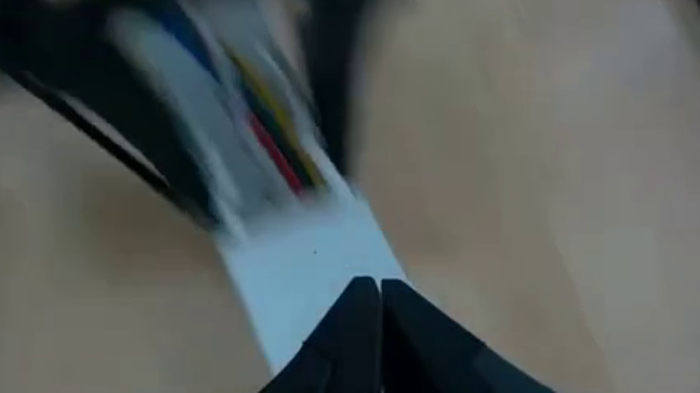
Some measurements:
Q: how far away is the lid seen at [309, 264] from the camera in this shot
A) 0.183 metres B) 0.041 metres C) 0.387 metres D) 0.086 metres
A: A)
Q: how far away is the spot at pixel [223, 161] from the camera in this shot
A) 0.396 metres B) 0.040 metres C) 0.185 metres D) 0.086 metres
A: C)
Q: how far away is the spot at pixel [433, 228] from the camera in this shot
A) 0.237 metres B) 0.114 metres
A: A)
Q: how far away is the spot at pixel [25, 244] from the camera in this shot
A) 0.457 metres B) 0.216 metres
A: B)
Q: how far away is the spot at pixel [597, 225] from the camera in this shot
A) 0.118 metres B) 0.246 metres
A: B)
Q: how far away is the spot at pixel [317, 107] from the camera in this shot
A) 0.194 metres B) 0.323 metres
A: A)
